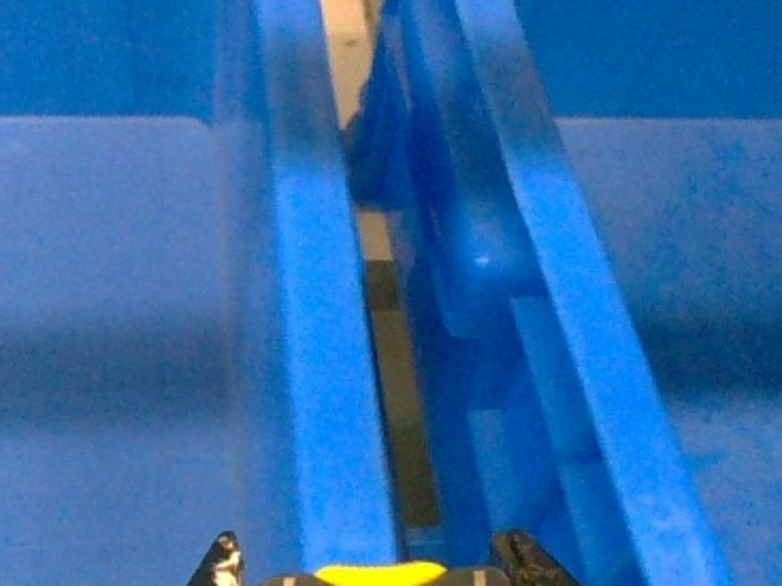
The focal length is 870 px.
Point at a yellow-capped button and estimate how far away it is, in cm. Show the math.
Location: (408, 574)
Edges: (323, 581), (440, 575)
Span in the image = sqrt((440 - 323)**2 + (581 - 575)**2) = 117 px
True span ~ 1.2 cm
Distance = focal length * true span / span in the image = 870 * 1.2 / 117 = 8.9 cm
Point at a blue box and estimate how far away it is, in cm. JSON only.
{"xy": [676, 258], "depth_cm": 39.4}
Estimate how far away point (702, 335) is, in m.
0.375
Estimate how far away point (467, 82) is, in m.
0.205
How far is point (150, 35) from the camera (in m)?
0.360
